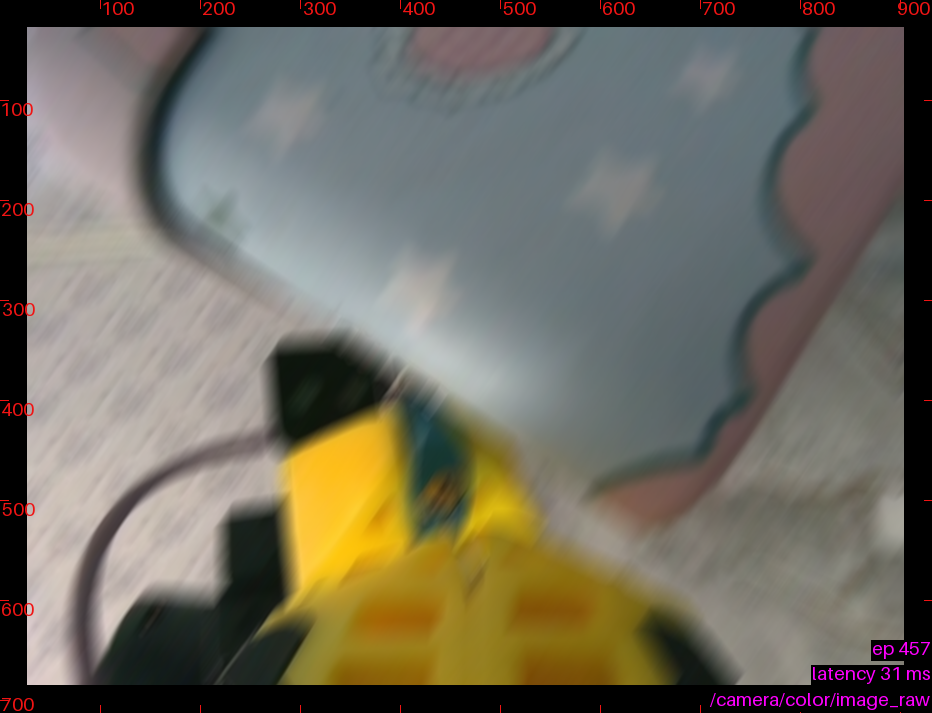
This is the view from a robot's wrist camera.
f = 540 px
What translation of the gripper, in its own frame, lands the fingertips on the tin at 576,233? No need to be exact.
right: 1 cm, up: 6 cm, back: 2 cm
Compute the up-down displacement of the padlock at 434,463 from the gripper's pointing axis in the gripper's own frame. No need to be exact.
up: 1 cm
